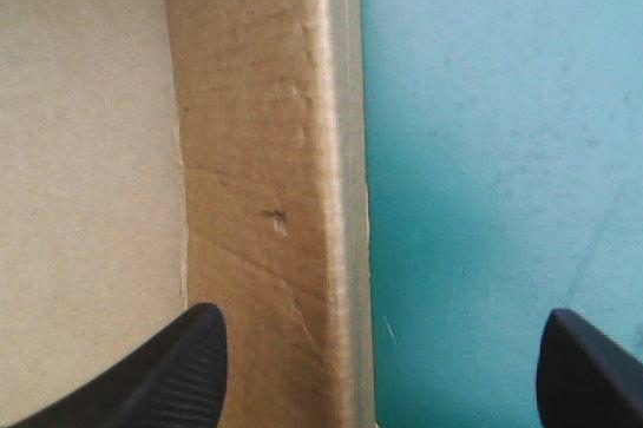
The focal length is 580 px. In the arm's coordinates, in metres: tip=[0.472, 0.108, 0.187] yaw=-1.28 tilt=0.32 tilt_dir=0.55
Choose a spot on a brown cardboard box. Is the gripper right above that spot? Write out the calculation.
Brown cardboard box: pixel (109, 248)
Where the gripper would land: (400, 264)
Gap right in the image ≈ -0.111 m
Gap up in the image ≈ 0.004 m
Image right, in the arm's axes = (cos(yaw), sin(yaw)) = (cos(-1.28), sin(-1.28)) = (0.287, -0.958)
Image up, in the arm's axes = (-sin(yaw), cos(yaw)) = (0.958, 0.287)
Move = gap right × image right + gap up × image up = -0.111 × (0.287, -0.958) + 0.004 × (0.958, 0.287) = (-0.028, 0.107) m
New position = tip + move = (0.472, 0.108) + (-0.028, 0.107) = (0.444, 0.215) m
Length of the move = √((-0.028)² + 0.107²) = 0.111 m
Lined up (within 0.02 m)? 0.111 ≥ 0.02, so no
